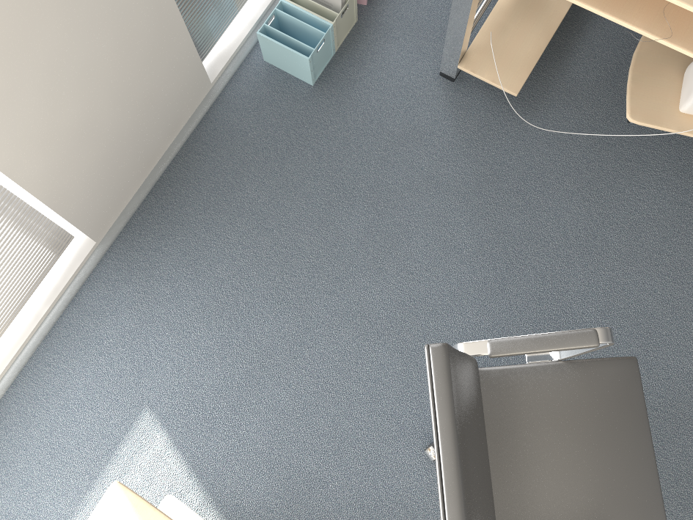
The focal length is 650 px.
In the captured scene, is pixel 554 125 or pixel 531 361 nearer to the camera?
pixel 531 361

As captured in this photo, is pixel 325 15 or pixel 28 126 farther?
pixel 325 15

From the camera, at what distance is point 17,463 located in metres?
2.36

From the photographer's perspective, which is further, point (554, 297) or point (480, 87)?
point (480, 87)

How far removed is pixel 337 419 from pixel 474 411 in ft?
3.02

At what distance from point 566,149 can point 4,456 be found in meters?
2.43

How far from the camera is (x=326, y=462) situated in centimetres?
232

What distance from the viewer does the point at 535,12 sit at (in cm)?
264

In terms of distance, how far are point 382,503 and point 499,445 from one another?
62 centimetres

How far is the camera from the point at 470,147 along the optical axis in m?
2.63

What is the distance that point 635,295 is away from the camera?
244 centimetres

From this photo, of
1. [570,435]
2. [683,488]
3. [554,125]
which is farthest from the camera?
[554,125]

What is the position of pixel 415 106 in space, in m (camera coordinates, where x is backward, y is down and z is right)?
(-2.69, -0.63, 0.29)

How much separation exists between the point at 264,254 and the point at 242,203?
0.24 metres

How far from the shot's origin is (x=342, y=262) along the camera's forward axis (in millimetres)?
2520

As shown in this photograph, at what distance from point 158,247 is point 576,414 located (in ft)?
5.41

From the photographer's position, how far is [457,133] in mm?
2651

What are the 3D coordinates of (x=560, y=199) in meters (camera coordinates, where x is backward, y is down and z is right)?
(-2.56, -0.24, 0.84)

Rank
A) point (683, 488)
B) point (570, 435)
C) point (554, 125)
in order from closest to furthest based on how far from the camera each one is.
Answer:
1. point (570, 435)
2. point (683, 488)
3. point (554, 125)

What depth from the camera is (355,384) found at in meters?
2.39

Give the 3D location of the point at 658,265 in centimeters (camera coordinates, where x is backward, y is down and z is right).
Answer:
(-247, 2, 119)

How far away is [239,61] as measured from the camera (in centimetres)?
276

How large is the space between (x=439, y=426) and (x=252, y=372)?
121cm
